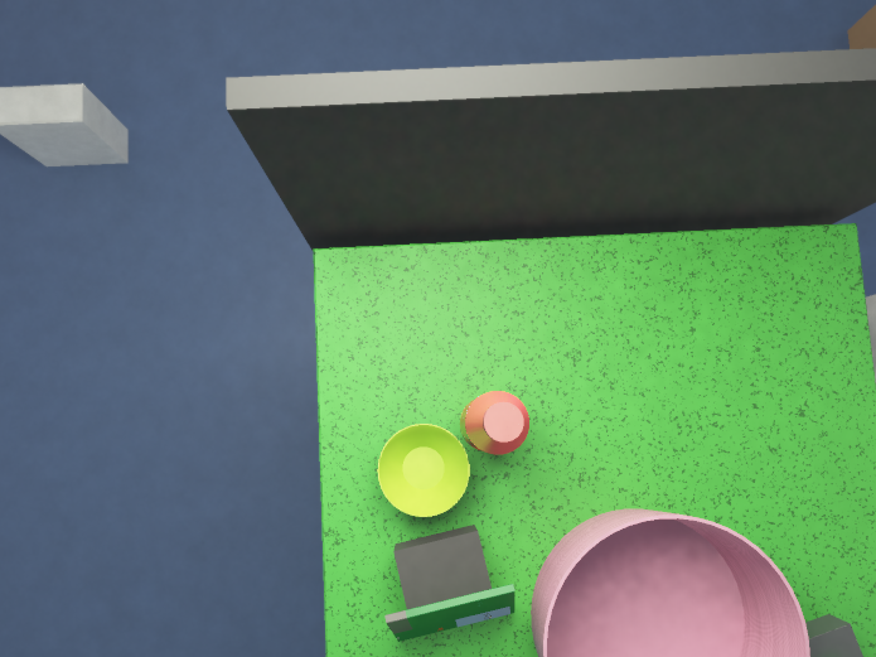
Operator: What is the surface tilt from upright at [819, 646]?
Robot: 90°
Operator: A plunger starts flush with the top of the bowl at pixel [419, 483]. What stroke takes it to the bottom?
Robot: 1.4 inches
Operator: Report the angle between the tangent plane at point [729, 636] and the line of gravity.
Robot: 90°
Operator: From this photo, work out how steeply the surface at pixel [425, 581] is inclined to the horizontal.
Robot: 0°
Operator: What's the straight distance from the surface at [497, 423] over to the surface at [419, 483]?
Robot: 6.3 inches
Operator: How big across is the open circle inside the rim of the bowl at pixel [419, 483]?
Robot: 3.1 inches
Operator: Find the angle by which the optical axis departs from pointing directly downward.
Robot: 8°
